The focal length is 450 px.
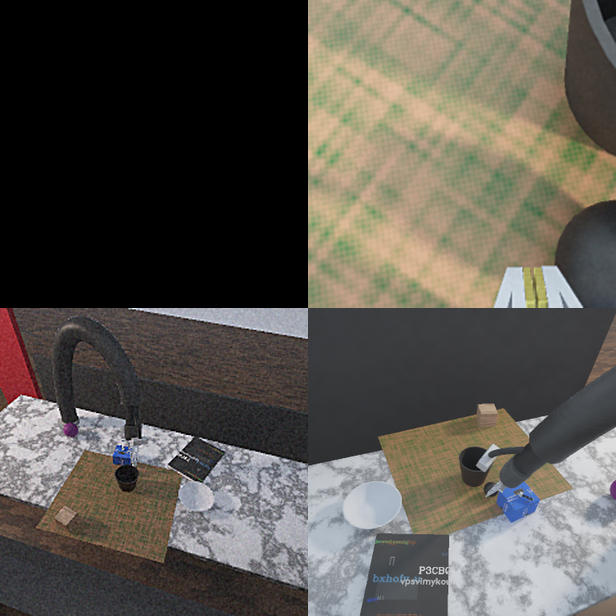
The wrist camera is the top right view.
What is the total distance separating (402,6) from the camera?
0.174 m

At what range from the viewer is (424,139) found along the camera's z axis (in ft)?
0.542

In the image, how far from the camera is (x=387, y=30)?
17.3 cm

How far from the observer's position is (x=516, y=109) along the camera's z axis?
16.7 centimetres

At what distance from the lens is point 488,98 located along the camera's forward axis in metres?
0.168
